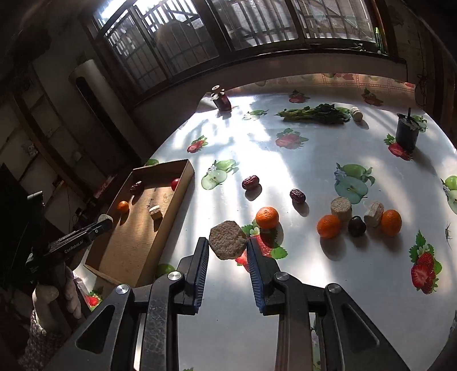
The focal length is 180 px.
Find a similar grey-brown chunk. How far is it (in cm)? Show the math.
Position in the image: (226, 239)
Opposite edges: (213, 251), (242, 230)
Size in the image = √((242 − 213)² + (251 − 230)²) = 36 px
Physical size ≈ 2.5 cm
Distance from the camera = focal length × physical size ÷ size in the image = 180 × 2.5 ÷ 36 = 12.5 cm
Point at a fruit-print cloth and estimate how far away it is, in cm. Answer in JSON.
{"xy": [285, 159], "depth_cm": 32.2}
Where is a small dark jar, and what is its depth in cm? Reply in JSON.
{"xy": [223, 100], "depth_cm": 60.3}
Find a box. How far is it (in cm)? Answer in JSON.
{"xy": [182, 182], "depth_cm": 35.6}
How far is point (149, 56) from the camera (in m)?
1.299
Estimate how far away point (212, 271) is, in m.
0.233
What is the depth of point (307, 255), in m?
0.197
